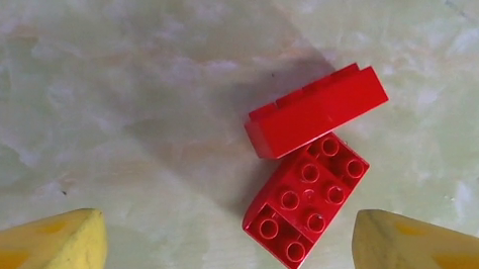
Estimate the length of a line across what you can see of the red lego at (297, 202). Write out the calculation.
True size ≈ 6.2 cm
Opposite edges: (265, 249), (341, 141)
Size in pixels = √((341 - 265)² + (249 - 141)²) = 132 px
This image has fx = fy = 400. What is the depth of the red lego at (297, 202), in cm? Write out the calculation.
Distance = focal length · true size / size in pixels = 400 · 6.2 / 132 = 18.8 cm
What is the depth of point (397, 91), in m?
0.23
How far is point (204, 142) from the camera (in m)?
0.20
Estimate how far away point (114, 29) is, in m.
0.21
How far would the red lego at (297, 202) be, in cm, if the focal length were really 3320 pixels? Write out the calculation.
Distance = focal length · true size / size in pixels = 3320 · 6.2 / 132 = 155.9 cm
